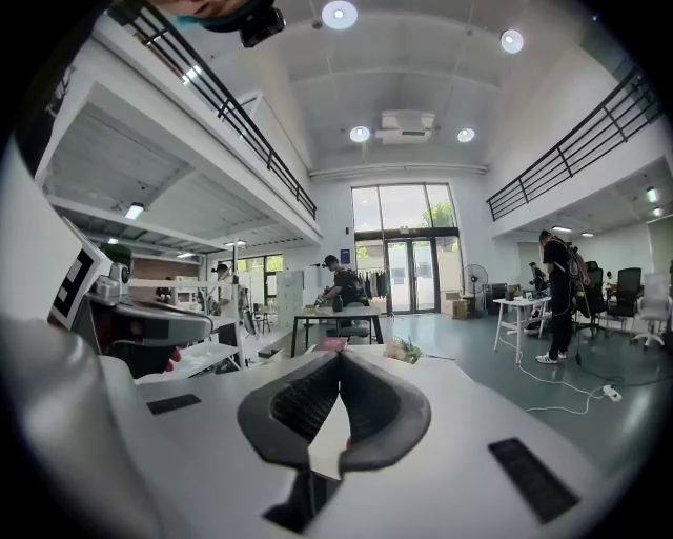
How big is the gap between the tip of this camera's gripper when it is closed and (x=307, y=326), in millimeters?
2642

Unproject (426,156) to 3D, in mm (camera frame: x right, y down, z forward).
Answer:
(2784, -3776, 4182)

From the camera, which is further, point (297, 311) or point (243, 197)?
point (297, 311)

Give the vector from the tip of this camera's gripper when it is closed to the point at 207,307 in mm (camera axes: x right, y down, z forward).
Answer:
(-1804, 440, 1649)

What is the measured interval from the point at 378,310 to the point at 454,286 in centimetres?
373.1

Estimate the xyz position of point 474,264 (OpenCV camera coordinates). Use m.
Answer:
(3.742, -0.190, 3.704)

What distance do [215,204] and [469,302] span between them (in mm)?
6302

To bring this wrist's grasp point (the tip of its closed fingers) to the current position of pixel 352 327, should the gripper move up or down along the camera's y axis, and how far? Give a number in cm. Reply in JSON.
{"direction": "down", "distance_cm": 76.0}

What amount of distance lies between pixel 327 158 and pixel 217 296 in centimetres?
533.9

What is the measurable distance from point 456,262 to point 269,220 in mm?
5373

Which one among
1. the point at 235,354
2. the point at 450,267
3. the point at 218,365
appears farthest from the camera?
the point at 450,267

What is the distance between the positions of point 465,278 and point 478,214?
7.248ft

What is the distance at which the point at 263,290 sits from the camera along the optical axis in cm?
507.4

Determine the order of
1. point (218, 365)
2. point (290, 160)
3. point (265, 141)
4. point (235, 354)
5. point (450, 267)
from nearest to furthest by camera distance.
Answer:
point (218, 365) < point (235, 354) < point (265, 141) < point (290, 160) < point (450, 267)

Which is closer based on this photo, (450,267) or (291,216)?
(291,216)

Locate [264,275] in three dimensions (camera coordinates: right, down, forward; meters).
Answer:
(-2.657, 0.132, 5.179)

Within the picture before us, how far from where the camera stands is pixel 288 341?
3203 millimetres

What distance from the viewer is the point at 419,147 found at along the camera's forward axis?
4.237 meters

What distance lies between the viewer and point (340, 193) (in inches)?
196.56

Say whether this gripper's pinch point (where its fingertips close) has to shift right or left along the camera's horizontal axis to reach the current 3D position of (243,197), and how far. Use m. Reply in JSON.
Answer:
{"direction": "left", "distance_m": 1.418}

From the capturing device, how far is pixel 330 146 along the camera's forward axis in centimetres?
440.9

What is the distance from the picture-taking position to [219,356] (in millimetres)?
1397

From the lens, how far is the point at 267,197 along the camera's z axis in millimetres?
2237

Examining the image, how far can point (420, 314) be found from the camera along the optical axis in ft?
14.848

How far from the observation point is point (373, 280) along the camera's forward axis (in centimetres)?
444.5

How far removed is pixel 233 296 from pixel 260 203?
144.8 centimetres

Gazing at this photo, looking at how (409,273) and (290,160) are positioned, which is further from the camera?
(409,273)
